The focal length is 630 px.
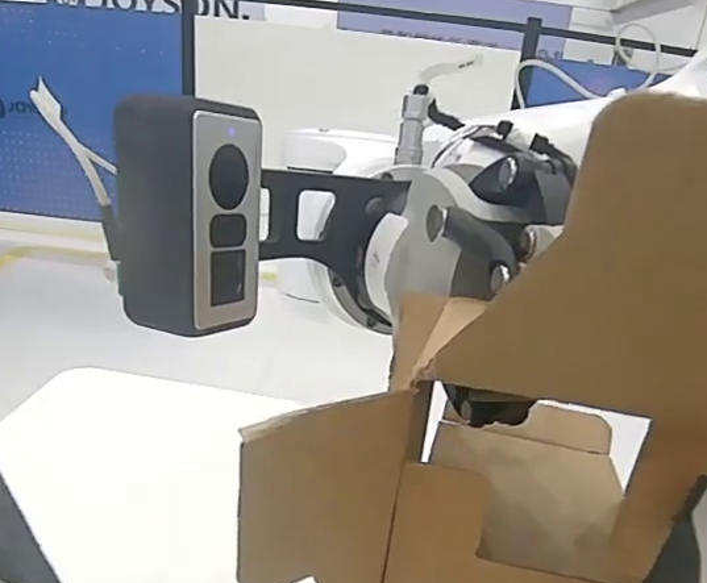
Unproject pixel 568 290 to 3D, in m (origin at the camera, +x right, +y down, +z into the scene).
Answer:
(0.030, 0.000, 0.089)

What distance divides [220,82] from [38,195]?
3.611 feet

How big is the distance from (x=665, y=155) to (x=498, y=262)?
0.375 ft

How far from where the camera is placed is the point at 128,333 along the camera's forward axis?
236.3 cm

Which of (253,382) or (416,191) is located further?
(253,382)

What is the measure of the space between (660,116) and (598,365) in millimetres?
40

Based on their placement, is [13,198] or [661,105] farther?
[13,198]

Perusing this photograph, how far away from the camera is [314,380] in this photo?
7.054 ft

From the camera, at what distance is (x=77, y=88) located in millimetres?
3155

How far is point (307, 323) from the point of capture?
2.715 metres

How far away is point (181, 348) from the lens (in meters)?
2.304

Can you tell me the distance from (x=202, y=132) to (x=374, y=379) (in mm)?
2075

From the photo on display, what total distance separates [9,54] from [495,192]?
138.37 inches

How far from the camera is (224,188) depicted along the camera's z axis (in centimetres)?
19.7

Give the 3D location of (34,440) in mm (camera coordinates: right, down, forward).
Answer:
(-281, 127, 540)

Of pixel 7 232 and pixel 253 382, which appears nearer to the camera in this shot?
pixel 253 382

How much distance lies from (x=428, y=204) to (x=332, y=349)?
2239 millimetres

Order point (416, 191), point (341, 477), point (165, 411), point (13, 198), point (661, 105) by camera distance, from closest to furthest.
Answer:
point (661, 105) → point (341, 477) → point (416, 191) → point (165, 411) → point (13, 198)

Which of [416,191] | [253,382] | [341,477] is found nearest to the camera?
[341,477]

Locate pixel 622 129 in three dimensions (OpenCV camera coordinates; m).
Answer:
(0.028, -0.017, 0.071)

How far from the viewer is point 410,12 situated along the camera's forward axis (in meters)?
3.004

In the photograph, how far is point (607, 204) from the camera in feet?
0.255

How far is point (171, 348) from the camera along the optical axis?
2292 millimetres
